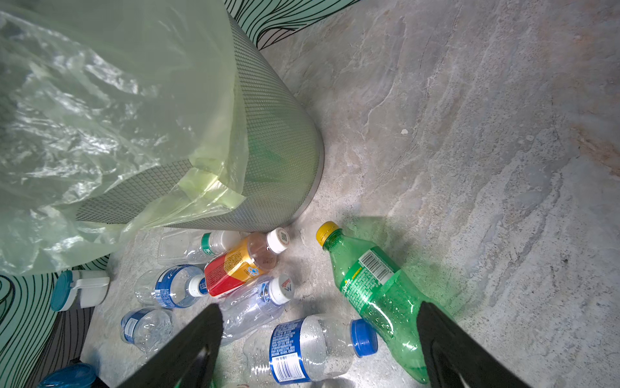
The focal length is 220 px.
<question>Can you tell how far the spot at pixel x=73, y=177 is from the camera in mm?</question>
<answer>120 mm</answer>
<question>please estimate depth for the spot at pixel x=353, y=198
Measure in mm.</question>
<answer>298 mm</answer>
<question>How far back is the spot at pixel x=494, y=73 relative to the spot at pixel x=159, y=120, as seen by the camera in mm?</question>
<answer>146 mm</answer>
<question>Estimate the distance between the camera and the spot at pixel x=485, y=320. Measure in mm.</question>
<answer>204 mm</answer>
